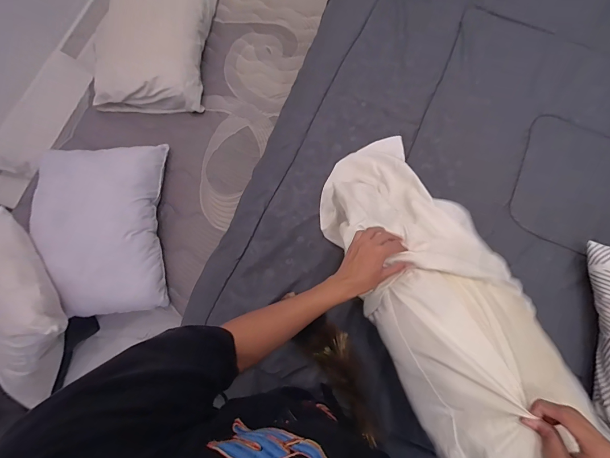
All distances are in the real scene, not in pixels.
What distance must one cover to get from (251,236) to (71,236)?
0.574 meters

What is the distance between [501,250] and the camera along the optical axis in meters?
0.802

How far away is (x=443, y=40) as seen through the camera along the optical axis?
0.953 m

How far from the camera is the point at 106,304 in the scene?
98.5 cm

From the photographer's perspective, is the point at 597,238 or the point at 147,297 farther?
the point at 147,297

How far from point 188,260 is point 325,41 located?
84.6cm

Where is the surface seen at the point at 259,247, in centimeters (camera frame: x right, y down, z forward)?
(-11.3, 4.6, 78.7)

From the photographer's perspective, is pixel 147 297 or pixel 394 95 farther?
pixel 147 297

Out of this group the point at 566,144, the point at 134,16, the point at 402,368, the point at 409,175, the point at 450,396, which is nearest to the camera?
the point at 450,396

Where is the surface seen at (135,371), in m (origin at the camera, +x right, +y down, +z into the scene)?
(-0.152, 0.127, 0.285)

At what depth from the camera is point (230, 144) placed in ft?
4.099

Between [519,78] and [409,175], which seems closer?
[409,175]

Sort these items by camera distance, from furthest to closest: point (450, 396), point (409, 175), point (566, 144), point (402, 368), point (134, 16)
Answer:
point (134, 16), point (566, 144), point (409, 175), point (402, 368), point (450, 396)

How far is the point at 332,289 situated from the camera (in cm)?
50.4

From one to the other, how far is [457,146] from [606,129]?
418 mm

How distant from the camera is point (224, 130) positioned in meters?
1.258

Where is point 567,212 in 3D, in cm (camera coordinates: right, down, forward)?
(67.7, -4.3, 82.4)

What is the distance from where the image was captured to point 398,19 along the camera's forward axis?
0.963m

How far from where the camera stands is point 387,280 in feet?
1.819

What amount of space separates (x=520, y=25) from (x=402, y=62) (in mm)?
381

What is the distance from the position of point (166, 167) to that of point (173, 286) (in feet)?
1.460

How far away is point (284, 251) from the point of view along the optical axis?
795 millimetres

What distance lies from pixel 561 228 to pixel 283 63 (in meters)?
1.153
